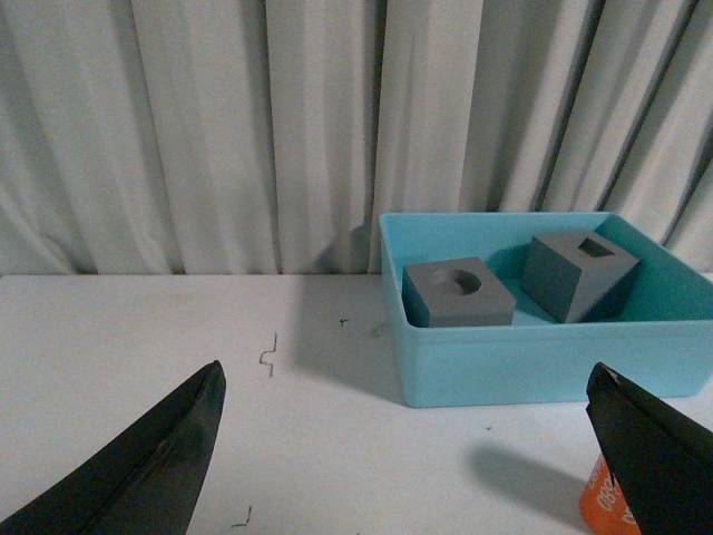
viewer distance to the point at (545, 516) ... 338 mm
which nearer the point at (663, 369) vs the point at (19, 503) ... the point at (19, 503)
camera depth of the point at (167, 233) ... 598 mm
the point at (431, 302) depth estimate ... 430 mm
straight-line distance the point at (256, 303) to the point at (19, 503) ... 301 mm
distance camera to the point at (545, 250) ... 541 mm
